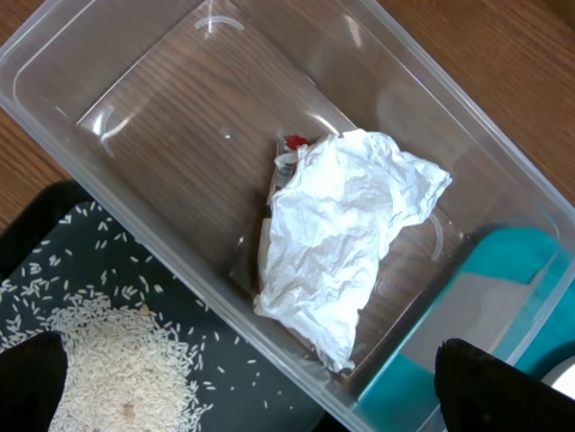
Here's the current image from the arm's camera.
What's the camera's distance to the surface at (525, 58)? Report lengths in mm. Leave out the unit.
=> 371
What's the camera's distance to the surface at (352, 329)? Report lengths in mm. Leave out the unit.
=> 252
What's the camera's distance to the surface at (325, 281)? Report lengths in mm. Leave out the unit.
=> 247
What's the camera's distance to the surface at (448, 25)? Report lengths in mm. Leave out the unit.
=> 357
